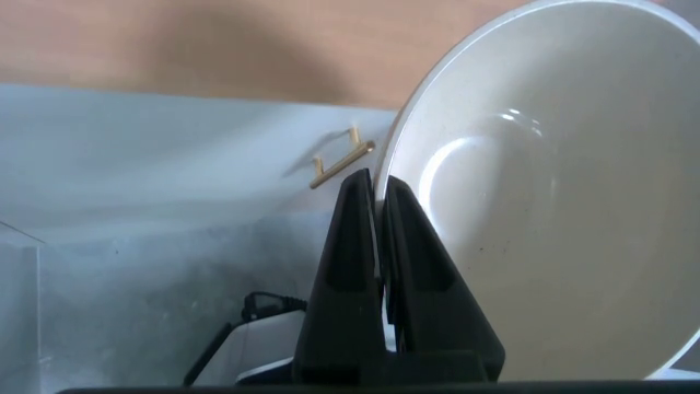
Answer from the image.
Input: Has the bowl @ (558, 187) got more than 100 mm of space between it and the camera?
A) Yes B) No
Output: A
Input: distance camera the spot at (667, 340)
A) 92 mm B) 158 mm
Output: B
Input: Say how far the bowl @ (558, 187) is from the spot at (574, 155). (Unit: millimetres)
Output: 18 mm.
Input: Give an estimate of the distance between the spot at (236, 294) and the spot at (529, 41).
A) 468 mm B) 879 mm C) 1648 mm
Output: B
Input: For this image, determine the depth of the spot at (574, 155).
A) 188 mm B) 346 mm
Output: A
